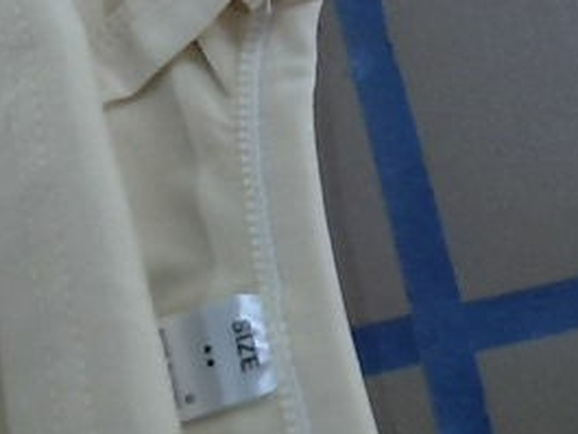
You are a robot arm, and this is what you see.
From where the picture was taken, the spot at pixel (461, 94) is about 8.2 inches away.
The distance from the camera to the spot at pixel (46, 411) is 7.2 inches.
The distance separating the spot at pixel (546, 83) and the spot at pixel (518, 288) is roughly 1.8 inches.
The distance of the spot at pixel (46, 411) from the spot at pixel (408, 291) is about 2.7 inches.
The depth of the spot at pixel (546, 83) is 8.1 inches.
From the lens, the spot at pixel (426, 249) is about 7.7 inches away.
